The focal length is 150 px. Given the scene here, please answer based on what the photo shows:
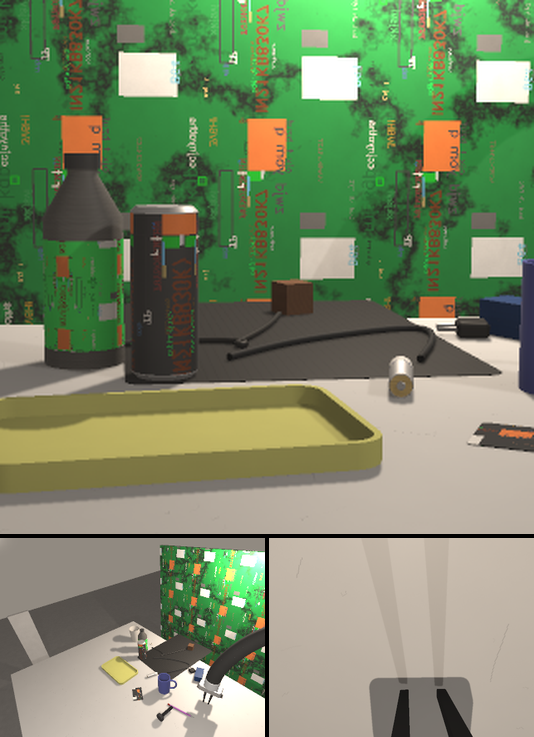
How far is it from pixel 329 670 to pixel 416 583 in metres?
0.083

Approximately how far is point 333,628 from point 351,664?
2.7 cm

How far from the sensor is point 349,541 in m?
0.085

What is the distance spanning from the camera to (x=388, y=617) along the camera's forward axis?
0.094 metres

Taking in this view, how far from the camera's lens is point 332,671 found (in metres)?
0.108

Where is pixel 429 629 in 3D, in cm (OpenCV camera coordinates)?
(1.8, -0.5, 9.4)

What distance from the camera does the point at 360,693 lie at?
11.1 centimetres

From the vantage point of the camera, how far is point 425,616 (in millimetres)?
92

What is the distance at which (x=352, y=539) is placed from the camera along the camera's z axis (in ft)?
0.277

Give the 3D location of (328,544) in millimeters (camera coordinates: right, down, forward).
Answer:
(-41, -52, 86)

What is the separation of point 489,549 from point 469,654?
6.1cm

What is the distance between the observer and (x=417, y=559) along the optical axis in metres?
0.084

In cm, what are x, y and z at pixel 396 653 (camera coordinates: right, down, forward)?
(-0.3, 1.0, 10.0)

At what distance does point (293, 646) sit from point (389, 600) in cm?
7.4

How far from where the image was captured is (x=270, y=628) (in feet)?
0.338

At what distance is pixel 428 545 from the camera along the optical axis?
0.268 feet

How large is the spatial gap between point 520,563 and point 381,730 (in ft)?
0.472
